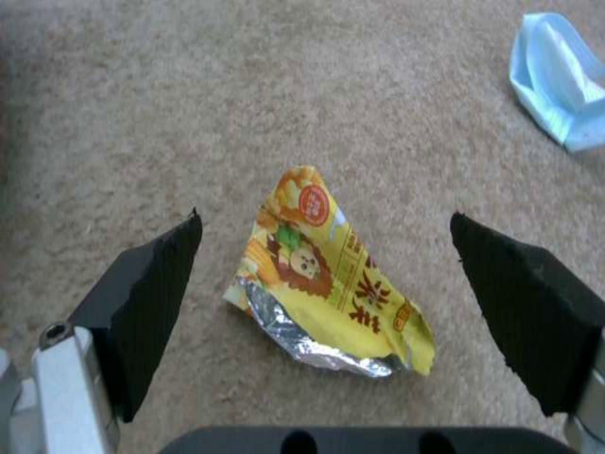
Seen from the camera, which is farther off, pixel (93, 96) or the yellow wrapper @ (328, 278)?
pixel (93, 96)
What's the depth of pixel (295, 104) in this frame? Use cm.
25.8 centimetres
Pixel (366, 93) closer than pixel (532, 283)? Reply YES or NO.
NO
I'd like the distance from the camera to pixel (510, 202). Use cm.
24.3 centimetres
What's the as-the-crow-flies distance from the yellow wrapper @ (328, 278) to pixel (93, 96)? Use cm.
20.9 centimetres
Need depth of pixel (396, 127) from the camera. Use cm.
26.3 centimetres
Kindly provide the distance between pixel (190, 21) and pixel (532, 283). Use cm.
31.4 centimetres
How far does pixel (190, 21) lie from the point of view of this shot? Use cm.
29.2 centimetres
